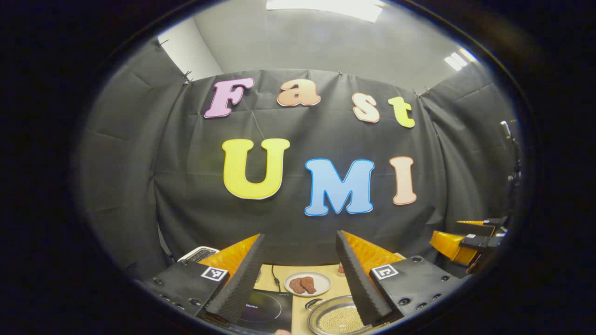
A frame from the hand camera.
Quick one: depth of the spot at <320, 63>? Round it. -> 1.89 m
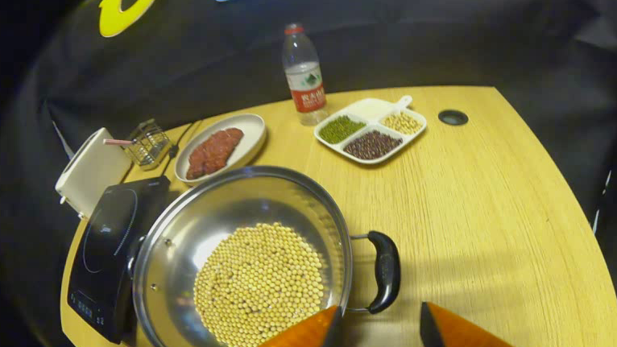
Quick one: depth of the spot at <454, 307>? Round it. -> 0.19 m
